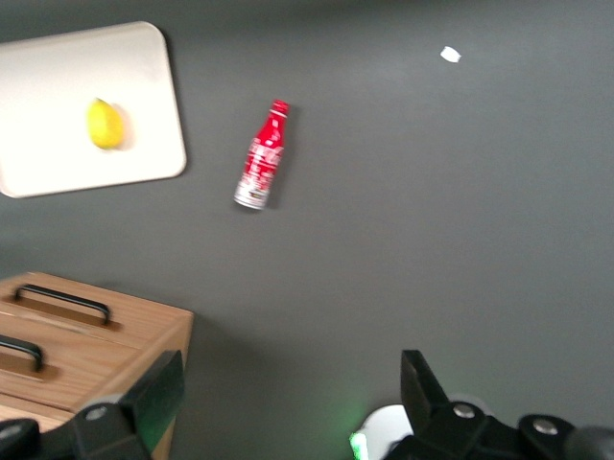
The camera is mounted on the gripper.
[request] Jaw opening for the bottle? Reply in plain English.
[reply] About 53 mm, judging by the image.
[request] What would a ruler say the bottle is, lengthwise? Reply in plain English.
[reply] I'd say 189 mm.
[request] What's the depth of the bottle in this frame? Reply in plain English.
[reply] It's about 624 mm away.
